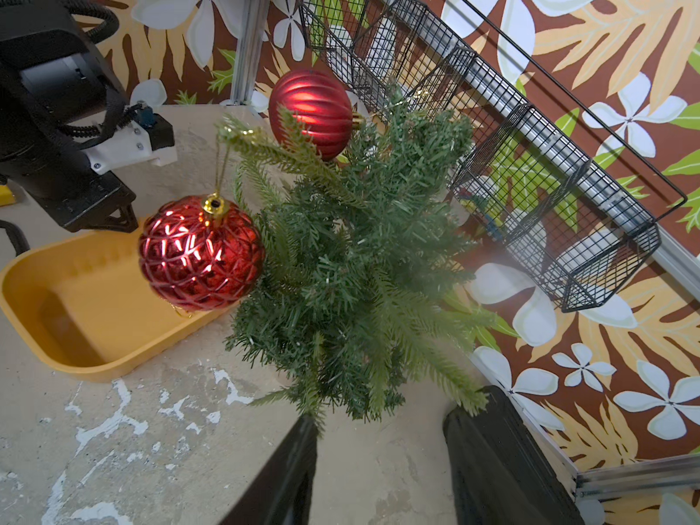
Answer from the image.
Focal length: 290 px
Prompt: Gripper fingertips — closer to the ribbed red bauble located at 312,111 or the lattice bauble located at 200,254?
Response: lattice bauble

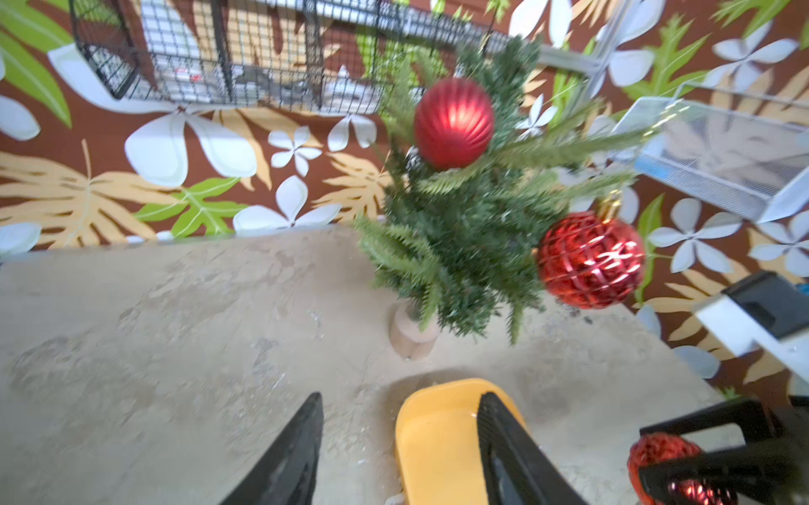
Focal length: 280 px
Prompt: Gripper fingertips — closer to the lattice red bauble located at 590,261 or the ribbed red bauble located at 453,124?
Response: lattice red bauble

